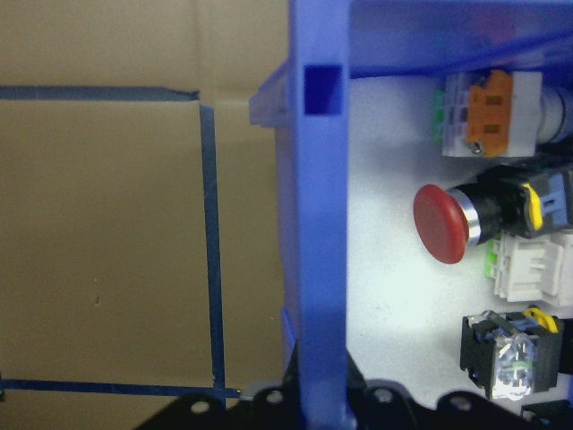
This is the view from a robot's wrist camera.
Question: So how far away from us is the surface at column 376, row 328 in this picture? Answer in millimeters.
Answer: 221 mm from the camera.

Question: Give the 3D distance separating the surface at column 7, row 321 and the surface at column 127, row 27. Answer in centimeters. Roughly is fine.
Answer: ~26 cm

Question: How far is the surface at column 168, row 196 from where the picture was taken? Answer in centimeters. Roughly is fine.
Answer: 31 cm, roughly.

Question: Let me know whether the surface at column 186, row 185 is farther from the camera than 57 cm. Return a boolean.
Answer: false

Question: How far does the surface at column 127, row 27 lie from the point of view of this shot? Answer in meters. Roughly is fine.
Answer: Approximately 0.28 m.

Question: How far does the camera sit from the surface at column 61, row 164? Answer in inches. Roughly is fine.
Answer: Close to 12 in.

